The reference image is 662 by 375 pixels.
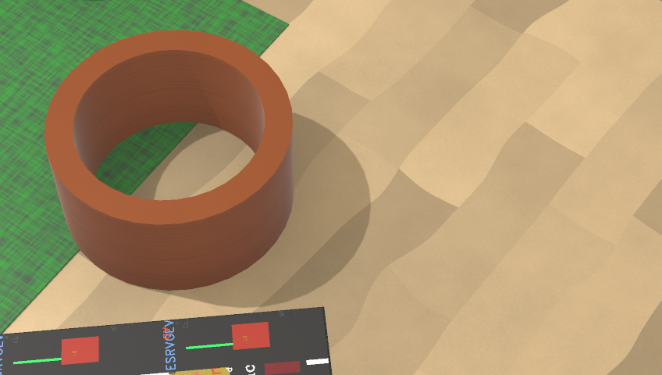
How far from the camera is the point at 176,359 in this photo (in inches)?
16.88

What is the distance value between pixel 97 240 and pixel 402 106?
0.509ft

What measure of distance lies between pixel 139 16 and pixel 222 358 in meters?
0.227

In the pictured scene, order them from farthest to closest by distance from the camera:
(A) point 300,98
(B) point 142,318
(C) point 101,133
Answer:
(A) point 300,98 > (C) point 101,133 > (B) point 142,318

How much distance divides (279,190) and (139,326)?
0.305 feet

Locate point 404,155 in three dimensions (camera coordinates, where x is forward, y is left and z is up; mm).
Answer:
(555, -32, 14)

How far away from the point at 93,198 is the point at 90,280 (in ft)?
0.163

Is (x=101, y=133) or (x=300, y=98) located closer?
(x=101, y=133)

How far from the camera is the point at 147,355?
42.9 centimetres

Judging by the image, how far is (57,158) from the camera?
490 millimetres

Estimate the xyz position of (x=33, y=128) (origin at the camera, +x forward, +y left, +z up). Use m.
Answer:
(0.559, 0.132, 0.026)

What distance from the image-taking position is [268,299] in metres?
0.511

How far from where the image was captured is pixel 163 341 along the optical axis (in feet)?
1.420

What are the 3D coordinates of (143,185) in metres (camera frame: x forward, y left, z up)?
(0.543, 0.081, 0.001)

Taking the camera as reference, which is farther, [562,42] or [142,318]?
[562,42]

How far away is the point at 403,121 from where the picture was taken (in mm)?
566

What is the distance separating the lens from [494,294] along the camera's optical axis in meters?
0.514

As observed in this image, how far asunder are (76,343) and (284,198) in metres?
0.117

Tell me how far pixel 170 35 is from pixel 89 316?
0.397 ft

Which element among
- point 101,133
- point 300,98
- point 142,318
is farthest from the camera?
point 300,98

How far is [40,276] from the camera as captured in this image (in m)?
0.515

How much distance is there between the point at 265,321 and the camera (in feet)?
1.437

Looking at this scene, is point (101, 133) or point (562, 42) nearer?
point (101, 133)
